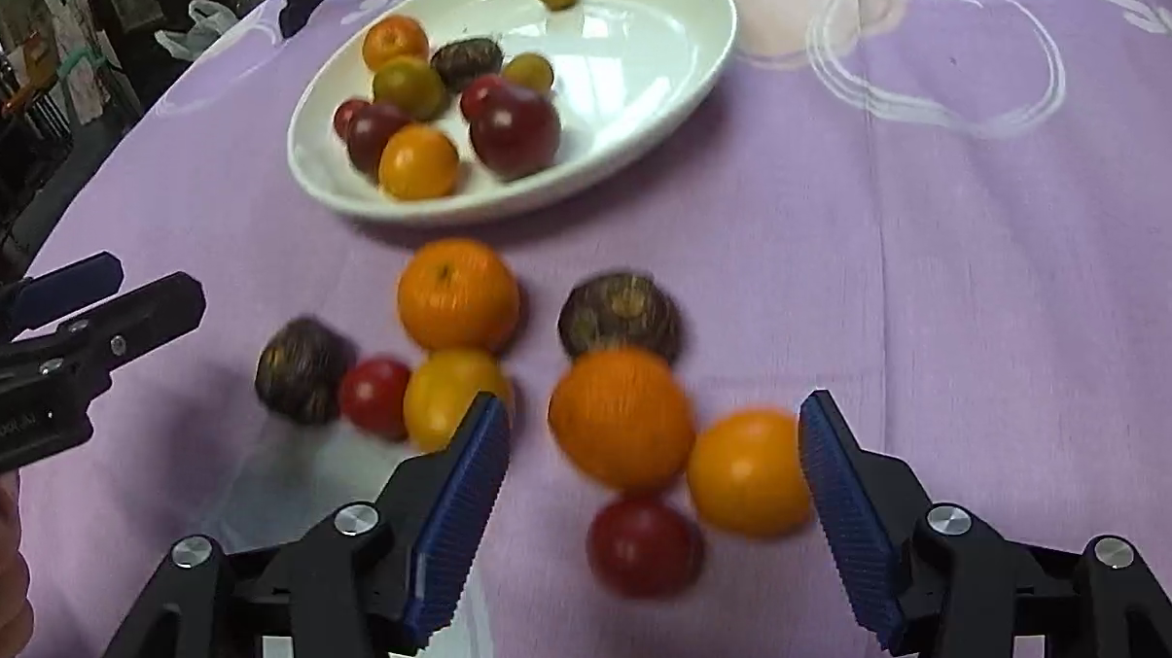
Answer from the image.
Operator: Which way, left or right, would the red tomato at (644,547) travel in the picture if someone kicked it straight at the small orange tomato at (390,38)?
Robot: left
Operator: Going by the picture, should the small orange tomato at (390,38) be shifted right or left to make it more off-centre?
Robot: left
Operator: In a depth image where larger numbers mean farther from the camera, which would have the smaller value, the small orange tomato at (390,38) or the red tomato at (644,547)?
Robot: the red tomato
